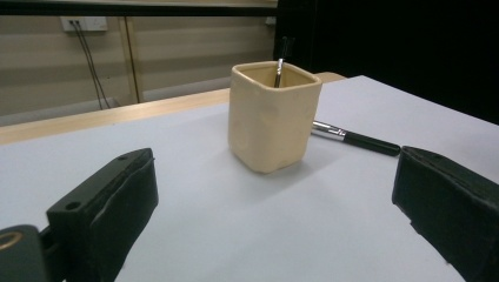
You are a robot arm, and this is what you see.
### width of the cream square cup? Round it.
roughly 10 centimetres

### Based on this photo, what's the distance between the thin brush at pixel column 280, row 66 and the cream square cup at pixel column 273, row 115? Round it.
About 9 centimetres apart.

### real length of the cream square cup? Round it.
Looks like 14 centimetres.

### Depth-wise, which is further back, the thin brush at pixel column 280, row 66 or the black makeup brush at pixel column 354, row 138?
The more distant is the black makeup brush.

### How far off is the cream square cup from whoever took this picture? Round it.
Close to 25 centimetres.

